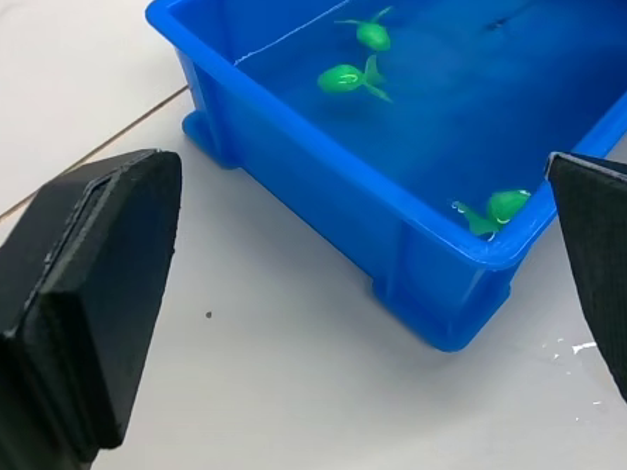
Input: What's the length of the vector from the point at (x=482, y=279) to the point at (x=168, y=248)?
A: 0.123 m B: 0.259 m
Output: A: 0.123 m
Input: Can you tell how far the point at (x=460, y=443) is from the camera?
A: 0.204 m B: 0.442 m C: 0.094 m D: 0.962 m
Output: A: 0.204 m
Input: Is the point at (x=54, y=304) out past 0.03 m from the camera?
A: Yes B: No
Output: A: Yes
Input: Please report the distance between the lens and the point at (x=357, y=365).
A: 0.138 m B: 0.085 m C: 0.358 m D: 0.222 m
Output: D: 0.222 m
